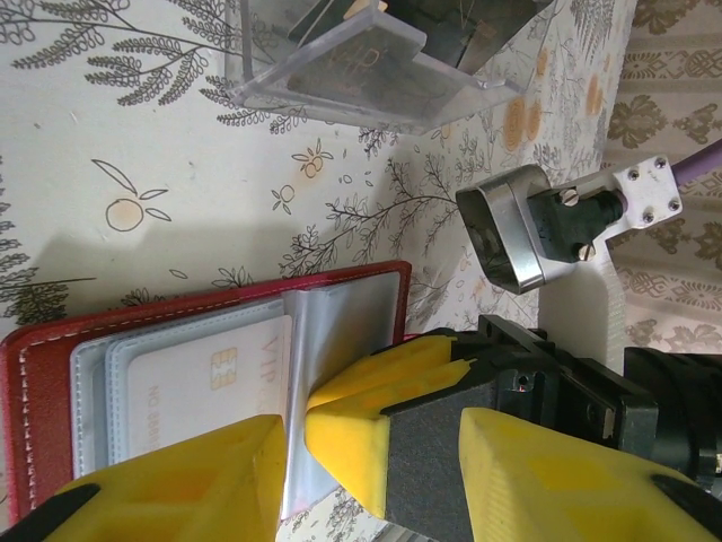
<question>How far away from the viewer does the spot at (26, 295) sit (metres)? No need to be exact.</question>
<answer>Around 0.09 m</answer>
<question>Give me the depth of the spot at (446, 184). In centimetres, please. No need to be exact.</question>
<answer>Around 23 cm</answer>
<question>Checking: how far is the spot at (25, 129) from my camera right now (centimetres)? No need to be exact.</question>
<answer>Around 8 cm</answer>
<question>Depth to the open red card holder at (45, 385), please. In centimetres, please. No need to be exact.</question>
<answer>Around 9 cm</answer>
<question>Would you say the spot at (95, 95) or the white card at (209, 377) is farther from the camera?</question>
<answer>The white card at (209, 377)</answer>
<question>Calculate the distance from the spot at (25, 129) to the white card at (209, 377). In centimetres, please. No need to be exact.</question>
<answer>Around 7 cm</answer>
